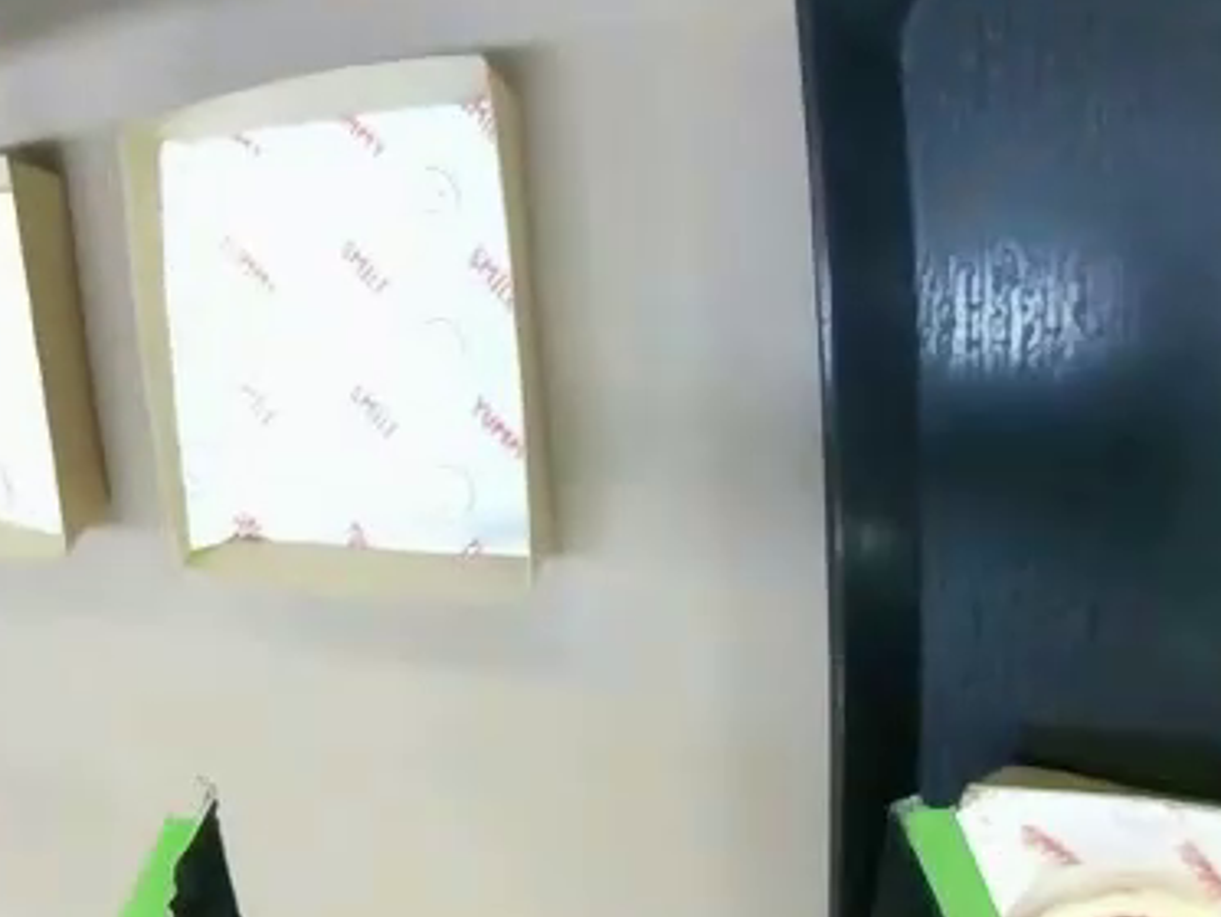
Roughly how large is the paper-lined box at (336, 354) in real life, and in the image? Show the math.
True size ≈ 16.2 cm
Edges: (315, 75), (355, 588)
Apparent size = √((355 - 315)² + (588 - 75)²) = 515 px
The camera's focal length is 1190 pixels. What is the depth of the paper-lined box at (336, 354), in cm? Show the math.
Depth = focal length · true size / apparent size = 1190 · 16.2 / 515 = 37.4 cm
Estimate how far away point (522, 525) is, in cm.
34.8
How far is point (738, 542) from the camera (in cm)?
31.9
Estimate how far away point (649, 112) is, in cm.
29.8
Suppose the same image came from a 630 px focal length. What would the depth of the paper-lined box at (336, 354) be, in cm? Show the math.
Depth = focal length · true size / apparent size = 630 · 16.2 / 515 = 19.8 cm
